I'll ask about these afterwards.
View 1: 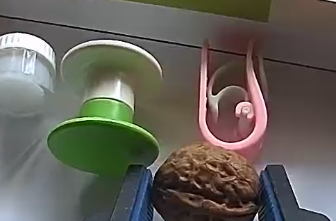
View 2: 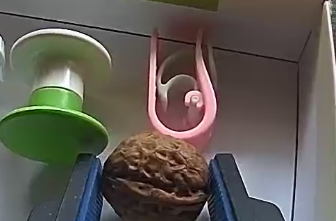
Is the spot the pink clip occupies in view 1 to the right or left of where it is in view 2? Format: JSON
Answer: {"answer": "right"}
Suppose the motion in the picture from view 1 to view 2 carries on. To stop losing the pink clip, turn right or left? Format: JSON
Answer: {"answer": "left"}
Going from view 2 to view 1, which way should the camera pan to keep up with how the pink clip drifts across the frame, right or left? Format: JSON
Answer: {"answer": "right"}
